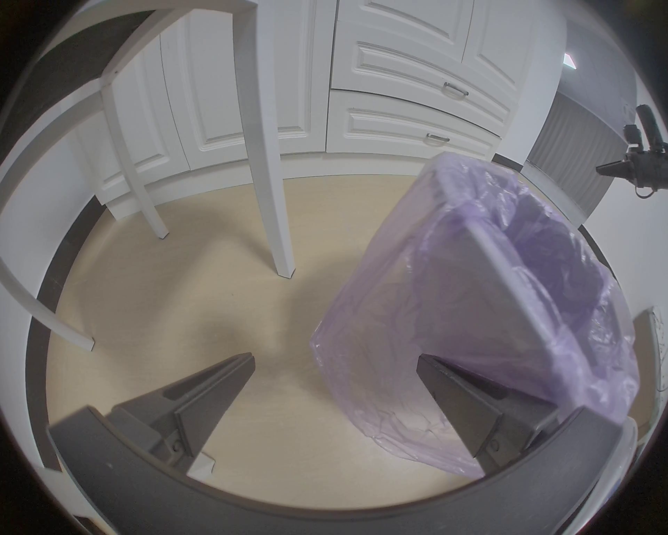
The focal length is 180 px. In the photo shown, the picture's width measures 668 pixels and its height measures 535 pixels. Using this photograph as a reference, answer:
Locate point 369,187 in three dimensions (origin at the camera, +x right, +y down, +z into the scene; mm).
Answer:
(113, -257, 538)

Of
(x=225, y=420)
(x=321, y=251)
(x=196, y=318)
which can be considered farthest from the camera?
(x=321, y=251)

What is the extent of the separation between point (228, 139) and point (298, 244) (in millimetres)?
357

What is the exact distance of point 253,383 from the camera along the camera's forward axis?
8.39 inches

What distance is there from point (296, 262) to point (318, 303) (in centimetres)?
9.6

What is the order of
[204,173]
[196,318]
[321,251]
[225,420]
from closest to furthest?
[225,420], [196,318], [321,251], [204,173]

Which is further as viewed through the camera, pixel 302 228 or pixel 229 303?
pixel 302 228

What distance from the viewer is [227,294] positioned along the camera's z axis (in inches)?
11.37

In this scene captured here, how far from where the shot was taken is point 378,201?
0.49 meters

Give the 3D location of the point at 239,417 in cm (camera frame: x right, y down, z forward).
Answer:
(-12.7, 20.1, 18.2)

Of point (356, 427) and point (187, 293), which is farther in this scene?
point (187, 293)

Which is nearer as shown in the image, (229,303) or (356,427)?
(356,427)

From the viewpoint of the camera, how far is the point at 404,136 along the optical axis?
48.4 centimetres

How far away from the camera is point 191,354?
0.22 metres

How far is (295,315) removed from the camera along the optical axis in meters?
0.28

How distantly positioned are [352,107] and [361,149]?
13.4 centimetres

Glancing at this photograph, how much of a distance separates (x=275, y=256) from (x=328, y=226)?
17.7cm

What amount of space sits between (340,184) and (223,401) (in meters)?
0.58

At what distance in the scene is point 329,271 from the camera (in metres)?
0.34

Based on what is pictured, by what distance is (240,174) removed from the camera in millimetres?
471

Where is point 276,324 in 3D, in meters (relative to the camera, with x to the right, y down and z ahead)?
(-0.090, 0.088, 0.268)

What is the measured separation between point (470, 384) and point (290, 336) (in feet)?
0.81

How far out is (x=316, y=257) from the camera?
0.35 meters
